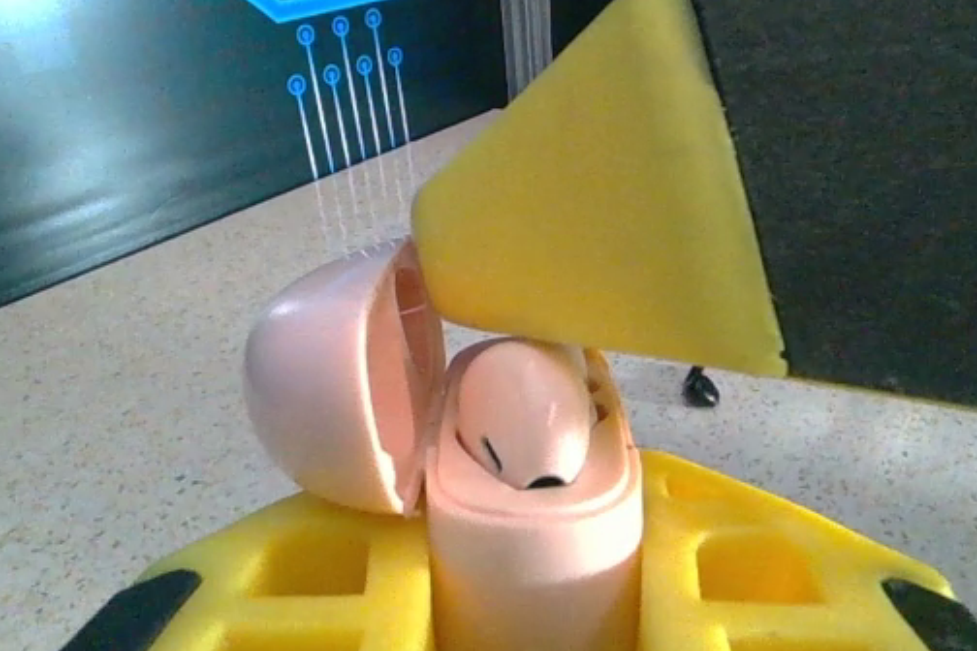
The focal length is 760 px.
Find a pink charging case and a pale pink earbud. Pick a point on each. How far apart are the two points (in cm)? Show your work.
Pink charging case: pixel (532, 539), depth ≈ 6.1 cm
Pale pink earbud: pixel (518, 423), depth ≈ 6.6 cm
Gap across the image ≈ 0.8 cm
Depth gap = 6.6 - 6.1 = 0.5 cm
Straight-line distance = √(gap across the image² + depth gap²) = √(0.8² + 0.5²) = 0.9 cm
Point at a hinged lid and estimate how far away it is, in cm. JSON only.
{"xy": [324, 376], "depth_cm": 6.3}
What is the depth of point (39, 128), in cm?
49.7
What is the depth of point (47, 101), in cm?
49.7
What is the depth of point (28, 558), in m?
0.30
